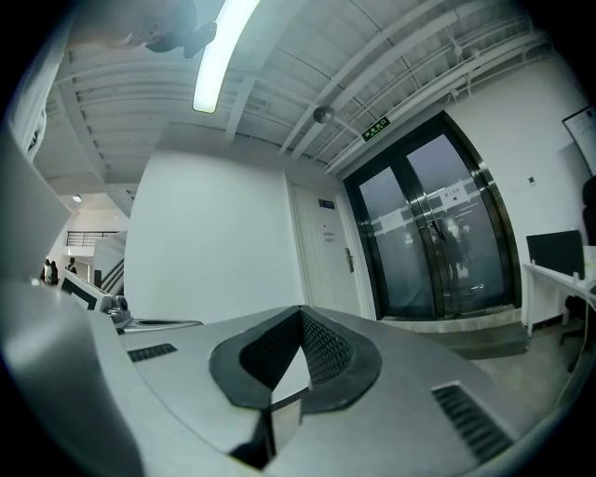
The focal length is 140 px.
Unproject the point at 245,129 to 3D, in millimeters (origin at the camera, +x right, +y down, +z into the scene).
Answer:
(-653, -1294, 1364)

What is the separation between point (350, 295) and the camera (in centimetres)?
166.9

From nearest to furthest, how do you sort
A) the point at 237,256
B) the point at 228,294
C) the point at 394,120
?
the point at 228,294, the point at 237,256, the point at 394,120

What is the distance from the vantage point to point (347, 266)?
1791mm

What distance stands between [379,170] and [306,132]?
1223mm

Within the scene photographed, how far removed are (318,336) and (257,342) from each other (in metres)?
0.040

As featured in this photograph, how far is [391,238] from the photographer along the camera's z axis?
178.4cm

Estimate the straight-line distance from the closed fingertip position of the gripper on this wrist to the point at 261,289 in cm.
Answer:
106.7

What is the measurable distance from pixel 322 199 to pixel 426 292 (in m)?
1.834

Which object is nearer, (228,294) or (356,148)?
(228,294)

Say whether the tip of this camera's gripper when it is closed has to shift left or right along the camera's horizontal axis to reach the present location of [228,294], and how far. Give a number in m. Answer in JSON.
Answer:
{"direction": "left", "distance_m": 0.509}

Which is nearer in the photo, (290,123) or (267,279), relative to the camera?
(267,279)

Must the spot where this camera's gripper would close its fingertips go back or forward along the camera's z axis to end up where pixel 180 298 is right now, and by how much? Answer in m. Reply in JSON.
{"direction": "forward", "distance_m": 0.602}

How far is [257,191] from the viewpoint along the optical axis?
4.300ft

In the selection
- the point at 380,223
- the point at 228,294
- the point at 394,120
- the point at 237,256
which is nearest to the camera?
the point at 228,294

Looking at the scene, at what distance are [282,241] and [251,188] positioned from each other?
0.601 m

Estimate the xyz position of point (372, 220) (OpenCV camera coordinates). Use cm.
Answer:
(113.2, -26.8, 203.3)

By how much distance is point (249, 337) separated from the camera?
2.43 inches

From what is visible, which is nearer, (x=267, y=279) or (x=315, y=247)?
(x=267, y=279)

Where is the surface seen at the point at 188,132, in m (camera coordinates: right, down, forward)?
(-1.175, -1.104, 1.033)

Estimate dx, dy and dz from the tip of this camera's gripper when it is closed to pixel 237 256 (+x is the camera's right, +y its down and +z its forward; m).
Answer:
(-0.484, 0.096, 0.923)

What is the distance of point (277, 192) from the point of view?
57.25 inches

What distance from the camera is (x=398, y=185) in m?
1.667

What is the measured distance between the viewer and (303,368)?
0.886 metres

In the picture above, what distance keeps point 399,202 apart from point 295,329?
2.160 m

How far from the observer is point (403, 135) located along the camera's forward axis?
1.413 meters

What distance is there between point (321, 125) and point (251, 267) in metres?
1.656
